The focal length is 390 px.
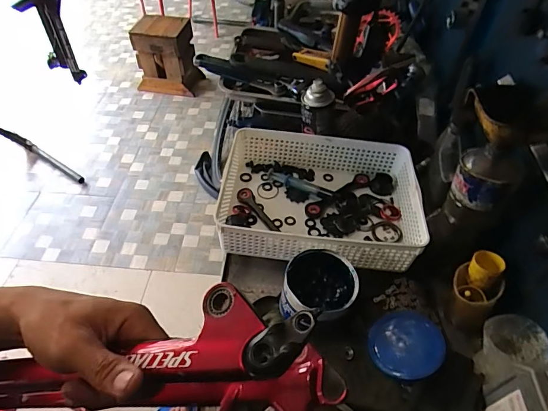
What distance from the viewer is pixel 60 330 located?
266 mm

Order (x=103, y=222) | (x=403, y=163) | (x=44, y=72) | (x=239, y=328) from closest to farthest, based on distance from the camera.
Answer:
1. (x=239, y=328)
2. (x=403, y=163)
3. (x=103, y=222)
4. (x=44, y=72)

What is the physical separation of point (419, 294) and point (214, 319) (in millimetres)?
458

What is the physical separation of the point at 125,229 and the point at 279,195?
1269 mm

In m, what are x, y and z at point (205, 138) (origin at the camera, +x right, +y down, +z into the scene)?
(-0.408, -0.398, 2.308)

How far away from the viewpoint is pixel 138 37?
2.254 meters

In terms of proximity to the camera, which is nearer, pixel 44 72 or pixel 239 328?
pixel 239 328

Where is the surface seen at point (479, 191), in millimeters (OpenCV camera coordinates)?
(260, -18, 505)

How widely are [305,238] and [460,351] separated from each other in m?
0.273

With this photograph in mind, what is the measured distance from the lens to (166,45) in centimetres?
233.4

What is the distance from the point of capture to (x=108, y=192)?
196.2cm

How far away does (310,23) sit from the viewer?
1.392m

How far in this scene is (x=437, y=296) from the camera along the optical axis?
63.0 cm

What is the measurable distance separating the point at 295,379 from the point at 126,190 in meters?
1.799

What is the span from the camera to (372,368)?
565mm

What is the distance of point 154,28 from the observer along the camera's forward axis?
2.209 m

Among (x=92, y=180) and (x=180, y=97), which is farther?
(x=180, y=97)

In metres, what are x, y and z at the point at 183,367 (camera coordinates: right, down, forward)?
(-0.059, 0.104, 0.249)

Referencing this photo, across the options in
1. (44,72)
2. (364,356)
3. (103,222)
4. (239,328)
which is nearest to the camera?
(239,328)

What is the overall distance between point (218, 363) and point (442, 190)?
503mm

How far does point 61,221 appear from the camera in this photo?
182.7cm

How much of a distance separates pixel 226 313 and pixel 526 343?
1.513ft
